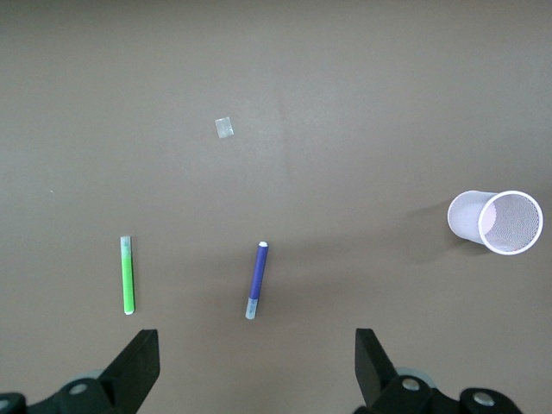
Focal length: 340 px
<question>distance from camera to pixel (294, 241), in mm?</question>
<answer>approx. 542 mm</answer>
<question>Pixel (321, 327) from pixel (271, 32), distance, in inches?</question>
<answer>approx. 18.8 in</answer>
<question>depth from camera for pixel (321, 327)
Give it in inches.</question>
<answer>approx. 22.0 in</answer>
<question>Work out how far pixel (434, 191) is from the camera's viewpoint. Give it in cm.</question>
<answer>approx. 53.2 cm</answer>
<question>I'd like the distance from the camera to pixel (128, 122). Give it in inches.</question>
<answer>approx. 20.4 in</answer>
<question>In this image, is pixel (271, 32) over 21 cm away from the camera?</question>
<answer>yes</answer>
